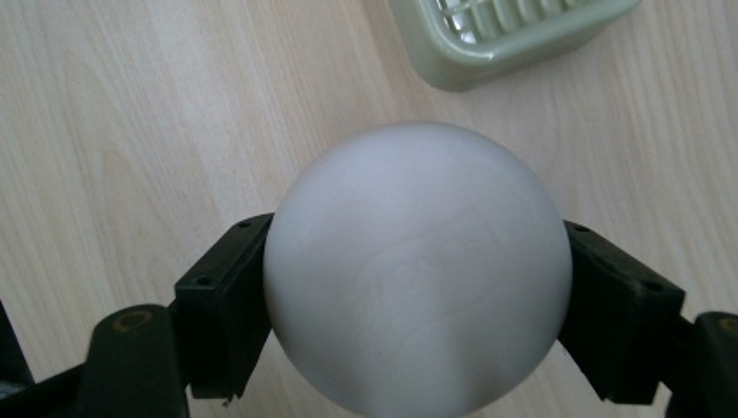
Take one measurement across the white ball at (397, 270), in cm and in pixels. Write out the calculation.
Physical size ≈ 5.6 cm
Opposite edges: (265, 270), (570, 270)
Size in the image = 570 - 265 = 305 px
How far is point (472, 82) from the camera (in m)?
0.15
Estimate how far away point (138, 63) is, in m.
0.16
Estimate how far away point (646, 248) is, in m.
0.17
